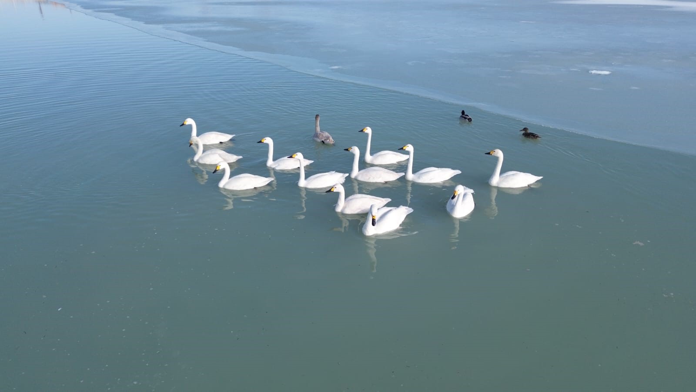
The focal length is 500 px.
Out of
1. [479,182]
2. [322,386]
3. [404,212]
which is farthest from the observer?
[479,182]

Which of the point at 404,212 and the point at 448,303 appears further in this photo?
the point at 404,212

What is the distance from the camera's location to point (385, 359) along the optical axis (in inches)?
264

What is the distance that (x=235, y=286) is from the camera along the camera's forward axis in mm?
8078

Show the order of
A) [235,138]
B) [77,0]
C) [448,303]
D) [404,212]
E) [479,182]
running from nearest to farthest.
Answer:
[448,303] → [404,212] → [479,182] → [235,138] → [77,0]

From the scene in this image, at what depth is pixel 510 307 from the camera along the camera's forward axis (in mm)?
7602

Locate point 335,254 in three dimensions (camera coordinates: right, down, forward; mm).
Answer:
(-221, 1036, 8992)

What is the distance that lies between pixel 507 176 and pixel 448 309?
15.3 feet

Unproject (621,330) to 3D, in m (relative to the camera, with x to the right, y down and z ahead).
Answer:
(3.91, 1.92, 7.20)

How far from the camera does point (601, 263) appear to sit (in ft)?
28.3

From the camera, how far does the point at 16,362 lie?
263 inches

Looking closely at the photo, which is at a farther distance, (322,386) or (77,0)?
(77,0)

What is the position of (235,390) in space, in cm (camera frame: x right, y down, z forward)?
(-139, 241, 626)

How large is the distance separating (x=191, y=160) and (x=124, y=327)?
647cm

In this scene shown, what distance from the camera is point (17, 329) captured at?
23.7ft

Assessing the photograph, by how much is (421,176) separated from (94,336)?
7238 millimetres

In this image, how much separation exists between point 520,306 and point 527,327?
1.49 ft

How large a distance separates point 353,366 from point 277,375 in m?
1.00

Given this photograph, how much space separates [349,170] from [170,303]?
5.92 metres

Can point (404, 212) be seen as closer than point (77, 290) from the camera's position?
No

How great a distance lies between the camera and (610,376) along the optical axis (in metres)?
6.47

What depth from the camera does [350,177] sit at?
12.1m

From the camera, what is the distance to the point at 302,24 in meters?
30.2
